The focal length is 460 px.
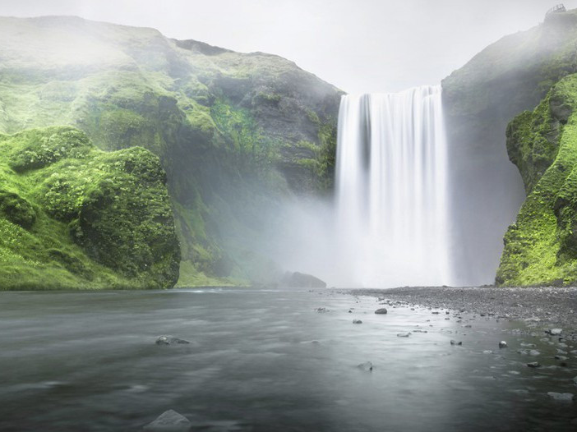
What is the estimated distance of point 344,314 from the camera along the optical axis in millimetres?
18278

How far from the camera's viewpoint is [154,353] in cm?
932

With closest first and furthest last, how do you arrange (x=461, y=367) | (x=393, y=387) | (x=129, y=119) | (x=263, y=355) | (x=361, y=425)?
(x=361, y=425) < (x=393, y=387) < (x=461, y=367) < (x=263, y=355) < (x=129, y=119)

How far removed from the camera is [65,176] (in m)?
46.9

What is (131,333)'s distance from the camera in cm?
1233

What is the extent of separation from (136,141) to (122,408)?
6658cm

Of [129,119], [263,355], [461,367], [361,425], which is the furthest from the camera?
[129,119]

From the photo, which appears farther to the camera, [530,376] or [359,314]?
[359,314]

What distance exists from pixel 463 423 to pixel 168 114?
74.6m

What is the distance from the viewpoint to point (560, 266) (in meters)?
34.9

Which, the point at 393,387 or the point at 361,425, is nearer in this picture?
the point at 361,425

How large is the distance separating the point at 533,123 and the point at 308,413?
58776mm

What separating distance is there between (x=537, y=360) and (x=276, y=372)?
4674mm

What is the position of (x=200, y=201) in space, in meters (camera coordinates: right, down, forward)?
(-15.25, -2.53, 79.83)

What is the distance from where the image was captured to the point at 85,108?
65.0m

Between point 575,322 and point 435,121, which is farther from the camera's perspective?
point 435,121

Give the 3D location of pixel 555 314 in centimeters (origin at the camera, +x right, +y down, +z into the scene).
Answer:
(932, 346, 1579)

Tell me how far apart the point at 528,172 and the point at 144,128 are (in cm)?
5352

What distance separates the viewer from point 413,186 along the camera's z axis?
7707 cm

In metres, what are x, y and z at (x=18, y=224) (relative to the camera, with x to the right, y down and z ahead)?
(-23.47, 0.74, 40.20)

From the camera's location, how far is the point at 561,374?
6.90 meters

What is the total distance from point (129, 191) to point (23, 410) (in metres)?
45.0

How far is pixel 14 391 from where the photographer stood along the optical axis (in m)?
6.28
